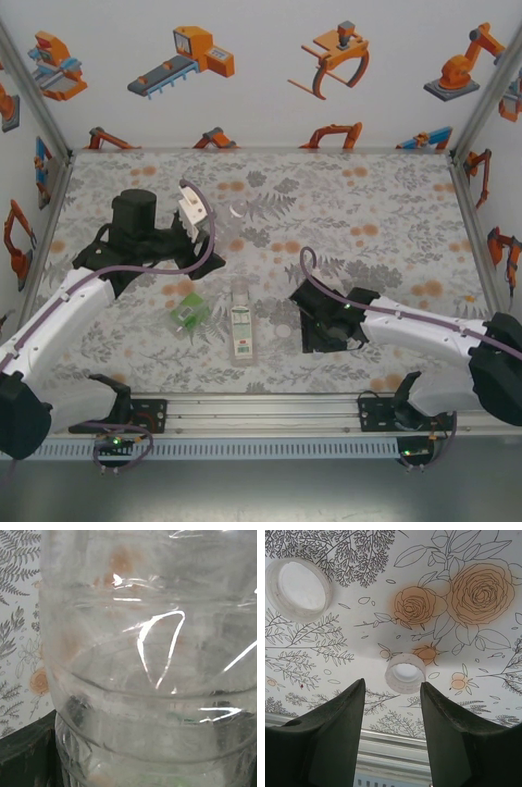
Estimate the true distance between the surface at (33, 666) and the surface at (2, 580). Measure in mm.
Answer: 126 mm
What's the as-the-crow-flies distance from the surface at (19, 669) to the surface at (18, 544)? Measure in mm.
Answer: 173 mm
What is the depth value of the surface at (2, 580)? Measure in mm.
Answer: 400 mm
Range to the surface at (33, 666)? Measure in mm.
Answer: 366 mm
At what distance from the camera does the surface at (19, 669) appear? Measure in mm.
Answer: 367 mm
